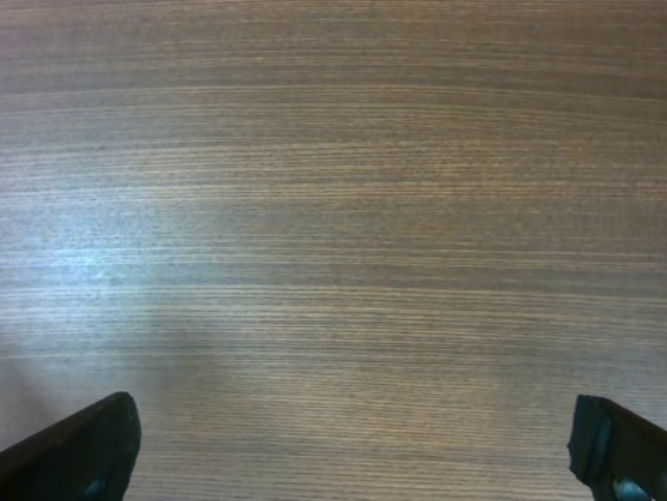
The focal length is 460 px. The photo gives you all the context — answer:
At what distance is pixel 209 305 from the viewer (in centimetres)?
29.2

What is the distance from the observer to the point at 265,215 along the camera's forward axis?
0.296 meters

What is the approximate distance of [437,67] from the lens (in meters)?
0.296

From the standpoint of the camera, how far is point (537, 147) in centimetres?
28.0

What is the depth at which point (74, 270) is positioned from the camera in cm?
30.7

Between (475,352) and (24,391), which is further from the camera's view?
(24,391)

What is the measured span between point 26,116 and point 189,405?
9.09 inches

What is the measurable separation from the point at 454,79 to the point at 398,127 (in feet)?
0.162

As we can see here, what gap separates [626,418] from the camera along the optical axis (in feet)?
0.254

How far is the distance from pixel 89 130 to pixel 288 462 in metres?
0.255

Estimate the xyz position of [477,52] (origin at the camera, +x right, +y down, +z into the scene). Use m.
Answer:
(0.095, -0.130, 0.294)

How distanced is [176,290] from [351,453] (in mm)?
147

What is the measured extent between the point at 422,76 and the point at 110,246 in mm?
232

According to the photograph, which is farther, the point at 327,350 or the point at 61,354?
the point at 61,354

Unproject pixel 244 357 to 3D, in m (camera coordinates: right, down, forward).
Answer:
(-0.054, 0.066, 0.284)

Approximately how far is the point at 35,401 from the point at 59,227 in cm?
11.1

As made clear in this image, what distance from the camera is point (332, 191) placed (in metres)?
0.293

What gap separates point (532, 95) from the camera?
0.285 m

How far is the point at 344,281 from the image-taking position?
28.3cm

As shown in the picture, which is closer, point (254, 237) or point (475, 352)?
point (475, 352)

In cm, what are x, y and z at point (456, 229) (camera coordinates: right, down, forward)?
(7.6, -1.3, 27.9)
